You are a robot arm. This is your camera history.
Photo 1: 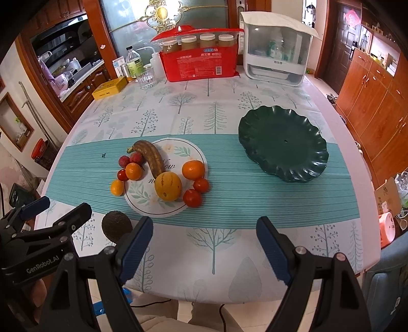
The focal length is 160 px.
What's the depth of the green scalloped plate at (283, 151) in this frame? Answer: 331 millimetres
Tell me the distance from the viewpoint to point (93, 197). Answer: 325 millimetres
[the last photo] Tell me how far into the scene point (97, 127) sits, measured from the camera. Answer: 470 millimetres
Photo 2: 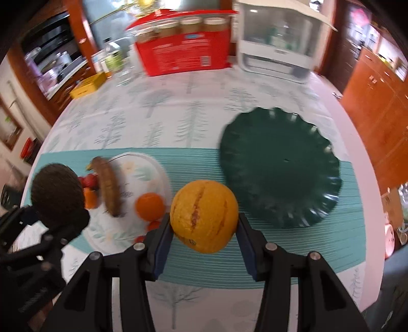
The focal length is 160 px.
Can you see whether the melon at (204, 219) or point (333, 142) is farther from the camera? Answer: point (333, 142)
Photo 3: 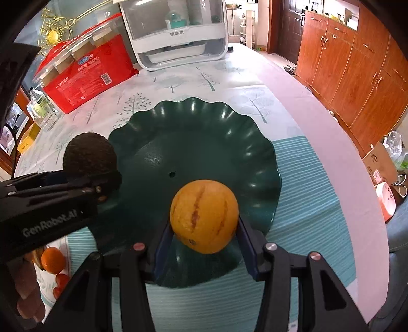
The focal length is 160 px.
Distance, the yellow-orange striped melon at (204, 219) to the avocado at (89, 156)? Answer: 110 millimetres
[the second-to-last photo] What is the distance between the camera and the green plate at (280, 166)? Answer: 245 millimetres
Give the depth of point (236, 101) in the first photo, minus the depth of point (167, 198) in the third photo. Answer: 281 millimetres
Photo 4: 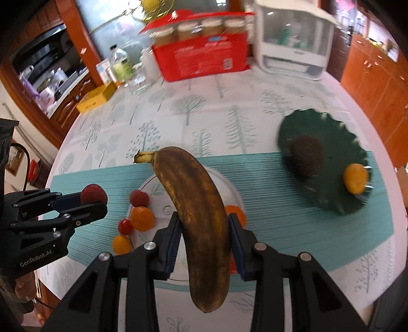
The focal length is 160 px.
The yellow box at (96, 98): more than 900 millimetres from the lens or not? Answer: no
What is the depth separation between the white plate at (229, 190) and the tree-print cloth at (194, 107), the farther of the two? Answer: 108 millimetres
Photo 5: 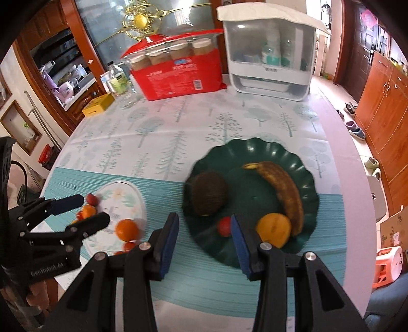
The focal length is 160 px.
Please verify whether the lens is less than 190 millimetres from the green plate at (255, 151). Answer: no
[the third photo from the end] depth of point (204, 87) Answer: 274 millimetres
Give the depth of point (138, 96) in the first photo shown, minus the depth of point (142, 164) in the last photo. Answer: 178 millimetres
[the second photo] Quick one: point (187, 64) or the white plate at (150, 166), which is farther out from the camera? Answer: point (187, 64)
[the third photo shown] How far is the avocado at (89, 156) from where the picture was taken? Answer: 108 millimetres
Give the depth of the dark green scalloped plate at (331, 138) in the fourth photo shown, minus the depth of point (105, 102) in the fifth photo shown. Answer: -325 millimetres
